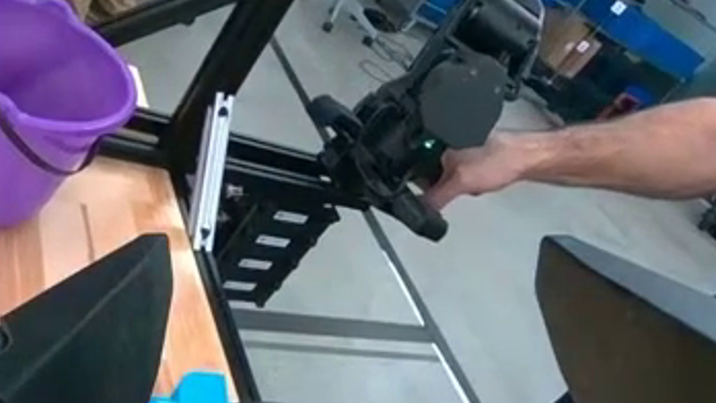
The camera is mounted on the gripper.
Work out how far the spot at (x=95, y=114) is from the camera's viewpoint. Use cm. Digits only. 49.5
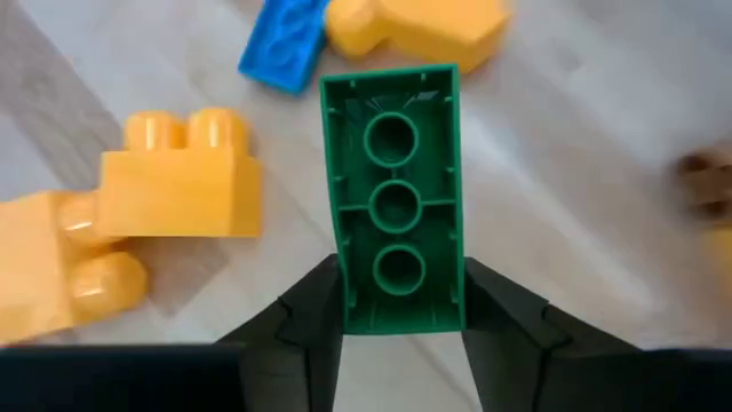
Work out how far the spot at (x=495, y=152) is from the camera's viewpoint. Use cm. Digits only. 17.1
